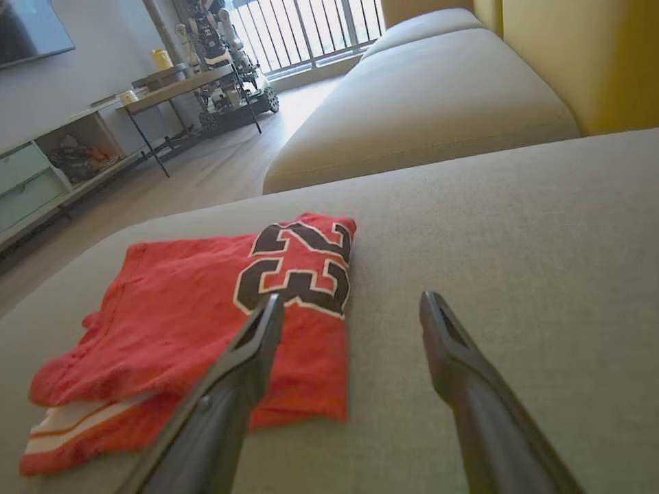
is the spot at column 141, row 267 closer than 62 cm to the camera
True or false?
true
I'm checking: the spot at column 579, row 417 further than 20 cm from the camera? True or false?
false
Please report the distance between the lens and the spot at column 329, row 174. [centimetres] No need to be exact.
63 cm
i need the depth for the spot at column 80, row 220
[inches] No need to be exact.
85 in
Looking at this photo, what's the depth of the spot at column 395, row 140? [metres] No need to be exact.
0.59 m
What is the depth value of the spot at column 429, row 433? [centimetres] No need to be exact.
15 cm
